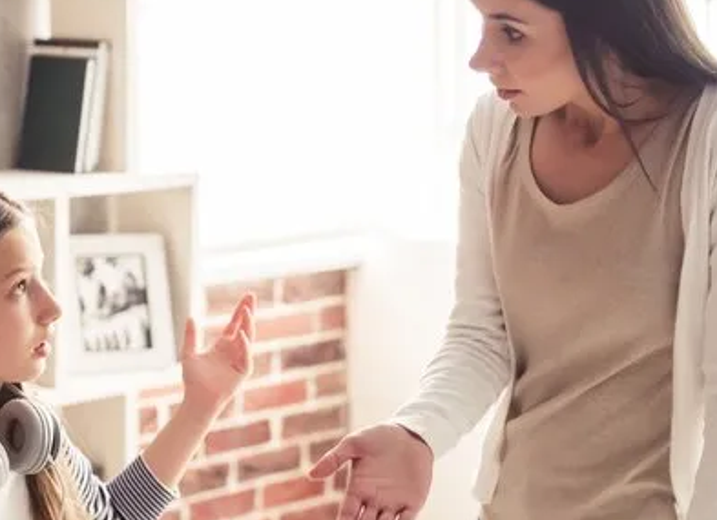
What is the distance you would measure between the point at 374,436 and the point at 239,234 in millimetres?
2211

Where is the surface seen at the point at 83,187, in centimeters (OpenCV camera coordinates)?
(-49, -13, 323)

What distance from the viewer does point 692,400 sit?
203 cm

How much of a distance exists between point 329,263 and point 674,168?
94.1 inches

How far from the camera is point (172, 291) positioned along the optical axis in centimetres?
350

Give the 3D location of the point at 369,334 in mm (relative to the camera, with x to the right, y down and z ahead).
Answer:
(27, 187, 4529)

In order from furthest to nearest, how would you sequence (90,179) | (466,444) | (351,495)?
(466,444), (90,179), (351,495)

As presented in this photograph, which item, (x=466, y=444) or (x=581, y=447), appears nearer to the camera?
(x=581, y=447)

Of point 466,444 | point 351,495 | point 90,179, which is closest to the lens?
point 351,495

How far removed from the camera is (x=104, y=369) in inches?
134

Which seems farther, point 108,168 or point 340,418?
point 340,418

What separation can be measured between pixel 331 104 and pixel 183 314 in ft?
3.71

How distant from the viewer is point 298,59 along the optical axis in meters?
4.36

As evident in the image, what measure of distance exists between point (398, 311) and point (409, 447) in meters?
2.41

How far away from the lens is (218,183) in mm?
4164

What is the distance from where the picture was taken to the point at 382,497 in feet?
6.60

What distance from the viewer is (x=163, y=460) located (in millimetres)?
2350

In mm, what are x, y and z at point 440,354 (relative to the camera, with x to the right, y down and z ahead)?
(103, 119, 2262)

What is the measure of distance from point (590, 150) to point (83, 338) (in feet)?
4.84

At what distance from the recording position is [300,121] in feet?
14.4

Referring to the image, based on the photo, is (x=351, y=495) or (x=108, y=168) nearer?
(x=351, y=495)

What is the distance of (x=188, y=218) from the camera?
3464 mm

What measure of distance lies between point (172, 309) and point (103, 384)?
0.24 metres
